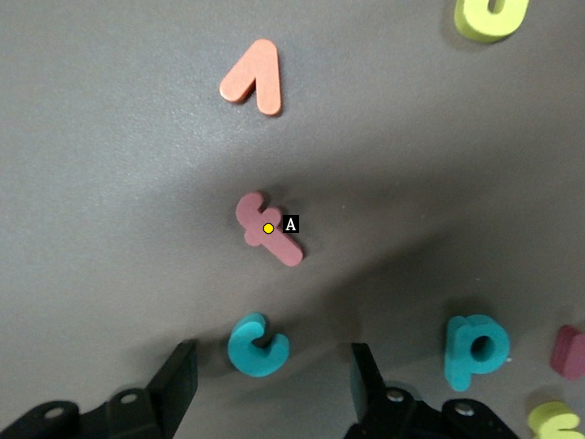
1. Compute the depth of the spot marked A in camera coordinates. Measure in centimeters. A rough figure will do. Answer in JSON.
{"estimate_cm": 13}
